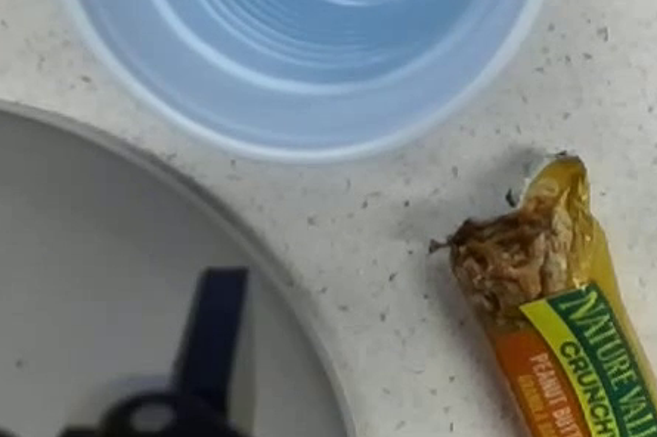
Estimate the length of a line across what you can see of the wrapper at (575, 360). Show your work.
True size ≈ 3.8 cm
Edges: (510, 385), (636, 338)
Size in the image = √((636 - 510)² + (385 - 338)²) = 134 px
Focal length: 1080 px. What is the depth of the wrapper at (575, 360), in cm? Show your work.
Distance = focal length × true size / size in the image = 1080 × 3.8 / 134 = 30.6 cm
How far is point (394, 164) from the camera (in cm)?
32.1
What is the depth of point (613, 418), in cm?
30.8
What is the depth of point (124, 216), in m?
0.330
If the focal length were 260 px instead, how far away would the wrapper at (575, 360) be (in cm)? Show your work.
Distance = focal length × true size / size in the image = 260 × 3.8 / 134 = 7.4 cm
